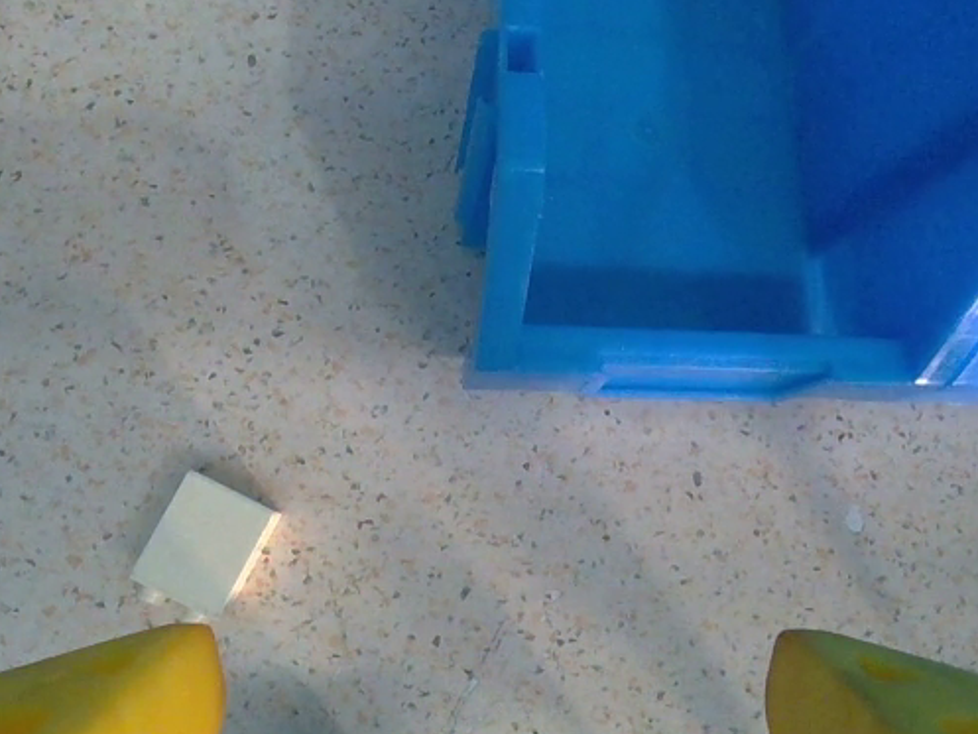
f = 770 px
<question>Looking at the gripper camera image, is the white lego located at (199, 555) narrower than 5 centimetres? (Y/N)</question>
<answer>Y.</answer>
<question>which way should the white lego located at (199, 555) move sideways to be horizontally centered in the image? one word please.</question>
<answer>Right.</answer>
